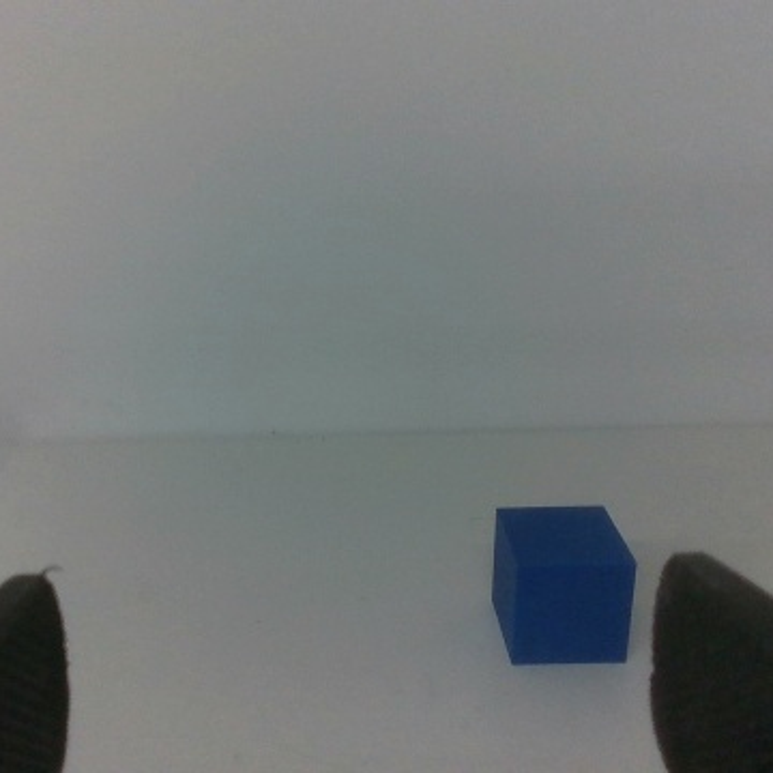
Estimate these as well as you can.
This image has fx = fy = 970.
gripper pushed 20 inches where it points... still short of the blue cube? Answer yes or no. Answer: No.
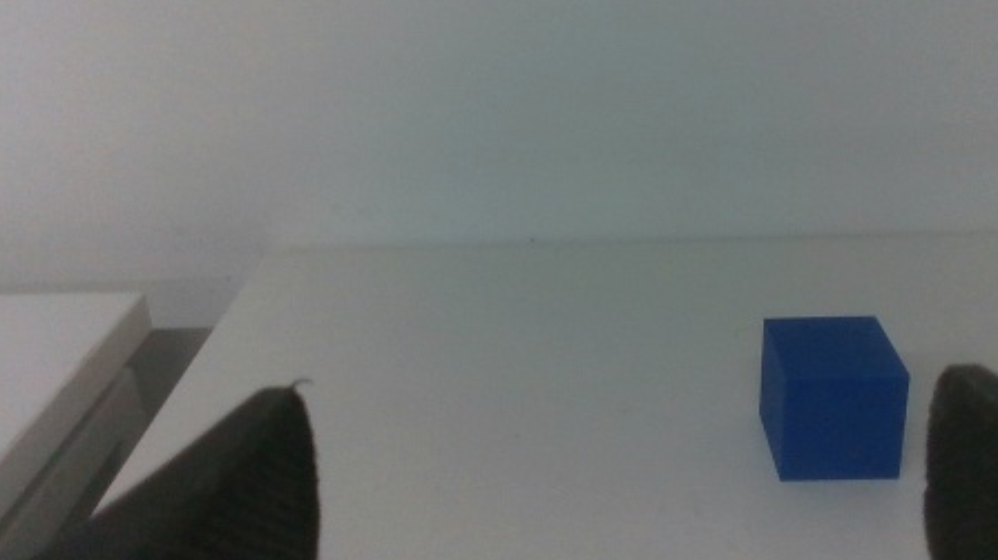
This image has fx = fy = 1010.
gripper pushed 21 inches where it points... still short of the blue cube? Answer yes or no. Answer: No.
